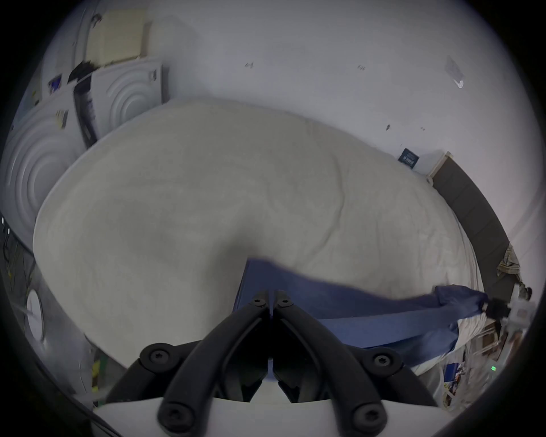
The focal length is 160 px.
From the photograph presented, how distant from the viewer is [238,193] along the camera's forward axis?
0.314 meters

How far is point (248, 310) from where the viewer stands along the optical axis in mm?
80

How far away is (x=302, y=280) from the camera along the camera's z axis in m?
0.236

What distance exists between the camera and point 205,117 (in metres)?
0.533

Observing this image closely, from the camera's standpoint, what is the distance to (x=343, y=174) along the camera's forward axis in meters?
0.465

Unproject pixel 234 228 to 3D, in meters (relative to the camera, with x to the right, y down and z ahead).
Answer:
(-0.065, 0.015, 0.264)

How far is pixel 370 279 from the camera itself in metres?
0.263

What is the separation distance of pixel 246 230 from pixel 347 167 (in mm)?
434

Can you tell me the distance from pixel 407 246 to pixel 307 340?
0.464 metres

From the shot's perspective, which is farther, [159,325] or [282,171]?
[282,171]

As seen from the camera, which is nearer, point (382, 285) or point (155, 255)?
point (155, 255)

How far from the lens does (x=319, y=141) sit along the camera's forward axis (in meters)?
0.595

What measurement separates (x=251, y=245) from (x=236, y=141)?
0.338 m

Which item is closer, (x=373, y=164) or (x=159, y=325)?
(x=159, y=325)

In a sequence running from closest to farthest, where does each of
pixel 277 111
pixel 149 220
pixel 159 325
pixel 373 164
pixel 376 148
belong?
pixel 159 325
pixel 149 220
pixel 373 164
pixel 277 111
pixel 376 148

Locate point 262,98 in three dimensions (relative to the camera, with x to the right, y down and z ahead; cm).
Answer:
(-7.0, -77.6, 84.6)

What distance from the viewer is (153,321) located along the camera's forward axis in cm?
14.6

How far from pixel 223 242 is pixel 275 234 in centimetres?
9.0

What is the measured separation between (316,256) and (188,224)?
8.82 inches

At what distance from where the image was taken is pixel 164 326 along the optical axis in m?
0.147

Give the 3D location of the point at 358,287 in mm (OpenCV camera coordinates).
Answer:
(153, 121, 248)

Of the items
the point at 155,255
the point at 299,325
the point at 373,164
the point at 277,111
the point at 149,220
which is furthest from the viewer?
the point at 277,111

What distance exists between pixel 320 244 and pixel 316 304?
4.28 inches
